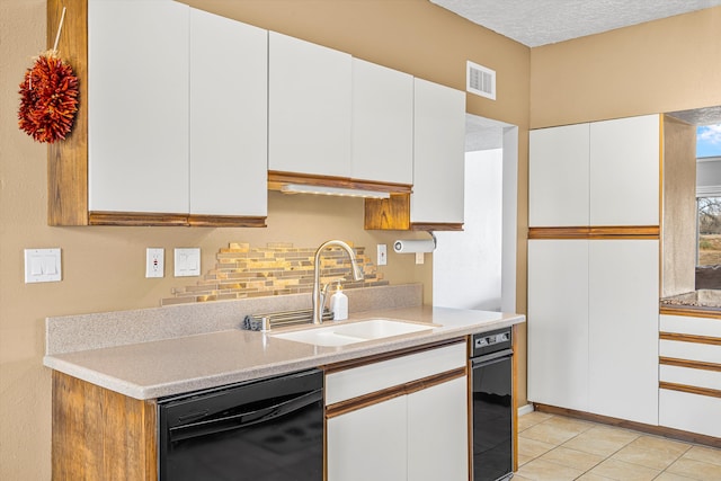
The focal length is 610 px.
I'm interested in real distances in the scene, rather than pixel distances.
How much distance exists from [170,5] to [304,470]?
167 centimetres

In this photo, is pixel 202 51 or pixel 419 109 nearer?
pixel 202 51

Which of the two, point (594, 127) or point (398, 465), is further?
point (594, 127)

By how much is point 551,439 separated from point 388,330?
1.64 metres

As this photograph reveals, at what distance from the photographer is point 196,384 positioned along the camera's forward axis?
5.84 ft

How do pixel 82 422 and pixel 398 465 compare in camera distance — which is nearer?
pixel 82 422

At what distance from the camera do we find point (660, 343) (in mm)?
3953

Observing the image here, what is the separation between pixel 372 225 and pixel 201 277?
1.09 metres

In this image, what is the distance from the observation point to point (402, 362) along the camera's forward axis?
8.41 feet

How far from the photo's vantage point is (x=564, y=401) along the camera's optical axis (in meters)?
4.38

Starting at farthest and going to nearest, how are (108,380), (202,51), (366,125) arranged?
1. (366,125)
2. (202,51)
3. (108,380)

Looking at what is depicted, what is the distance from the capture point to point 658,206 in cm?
398

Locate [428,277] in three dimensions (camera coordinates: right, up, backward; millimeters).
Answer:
(427, -233, -3844)

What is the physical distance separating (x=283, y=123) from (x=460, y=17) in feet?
6.71

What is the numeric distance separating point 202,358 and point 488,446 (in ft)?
5.55

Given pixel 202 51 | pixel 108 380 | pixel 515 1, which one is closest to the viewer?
pixel 108 380

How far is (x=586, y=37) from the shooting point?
14.4 feet

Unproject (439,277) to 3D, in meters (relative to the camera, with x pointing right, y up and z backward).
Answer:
(1.03, -0.48, -7.98)

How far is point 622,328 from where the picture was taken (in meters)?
4.12

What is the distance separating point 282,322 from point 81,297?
879 mm

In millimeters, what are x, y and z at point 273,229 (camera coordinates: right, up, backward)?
(-411, 53, -2885)

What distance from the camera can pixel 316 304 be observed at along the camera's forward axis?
2887 millimetres

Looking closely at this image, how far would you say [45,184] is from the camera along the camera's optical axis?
2.15 metres
